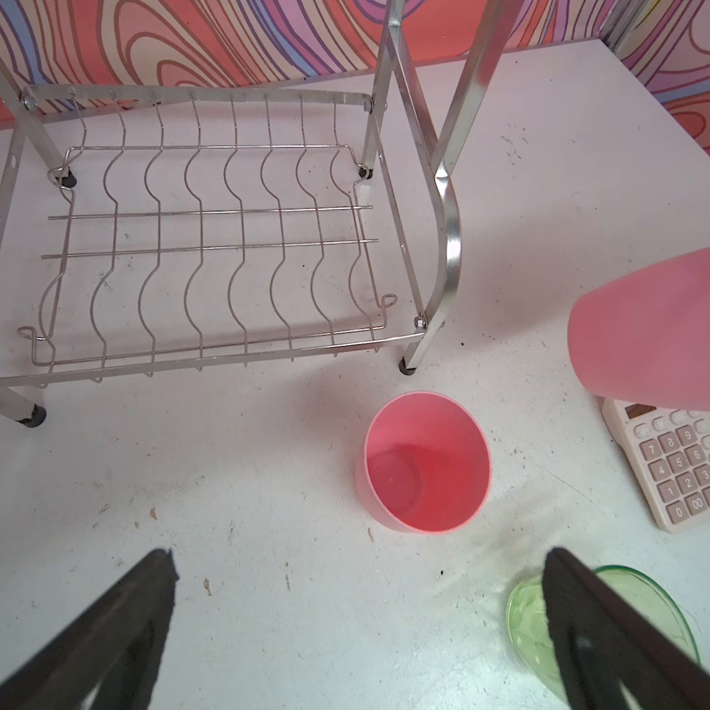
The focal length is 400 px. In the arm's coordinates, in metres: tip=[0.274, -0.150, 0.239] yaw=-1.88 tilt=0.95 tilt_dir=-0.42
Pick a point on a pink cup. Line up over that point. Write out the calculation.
Pink cup: at (423, 462)
Going straight down, the gripper lands at: (308, 573)
Gap right in the picture ≈ 0.089 m
Gap up in the picture ≈ 0.074 m
Picture right, in the arm's axes = (cos(yaw), sin(yaw)) = (cos(-1.88), sin(-1.88)) = (-0.304, -0.953)
Picture up, in the arm's axes = (-sin(yaw), cos(yaw)) = (0.953, -0.304)
Move = gap right × picture right + gap up × picture up = 0.089 × (-0.304, -0.953) + 0.074 × (0.953, -0.304) = (0.043, -0.107) m
New position = tip + move = (0.274, -0.150) + (0.043, -0.107) = (0.317, -0.257) m
Length of the move = √(0.043² + (-0.107)²) = 0.115 m
Lined up to begin with (within 0.02 m)? 0.115 ≥ 0.02, so no
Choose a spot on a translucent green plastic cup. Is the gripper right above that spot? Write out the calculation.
Translucent green plastic cup: at (526, 619)
Going straight down, the gripper lands at: (308, 573)
Gap right in the picture ≈ 0.147 m
Gap up in the picture ≈ -0.027 m
Picture right, in the arm's axes = (cos(yaw), sin(yaw)) = (cos(-1.88), sin(-1.88)) = (-0.304, -0.953)
Picture up, in the arm's axes = (-sin(yaw), cos(yaw)) = (0.953, -0.304)
Move = gap right × picture right + gap up × picture up = 0.147 × (-0.304, -0.953) + (-0.027) × (0.953, -0.304) = (-0.070, -0.132) m
New position = tip + move = (0.274, -0.150) + (-0.070, -0.132) = (0.204, -0.282) m
Length of the move = √((-0.070)² + (-0.132)²) = 0.149 m
Lined up (within 0.02 m)? 0.149 ≥ 0.02, so no
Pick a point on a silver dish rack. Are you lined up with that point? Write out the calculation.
Silver dish rack: at (210, 257)
Going straight down, the gripper lands at: (308, 573)
Gap right in the picture ≈ -0.108 m
Gap up in the picture ≈ 0.256 m
Picture right, in the arm's axes = (cos(yaw), sin(yaw)) = (cos(-1.88), sin(-1.88)) = (-0.304, -0.953)
Picture up, in the arm's axes = (-sin(yaw), cos(yaw)) = (0.953, -0.304)
Move = gap right × picture right + gap up × picture up = -0.108 × (-0.304, -0.953) + 0.256 × (0.953, -0.304) = (0.277, 0.025) m
New position = tip + move = (0.274, -0.150) + (0.277, 0.025) = (0.551, -0.125) m
Length of the move = √(0.277² + 0.025²) = 0.278 m
Lined up (within 0.02 m)? 0.278 ≥ 0.02, so no
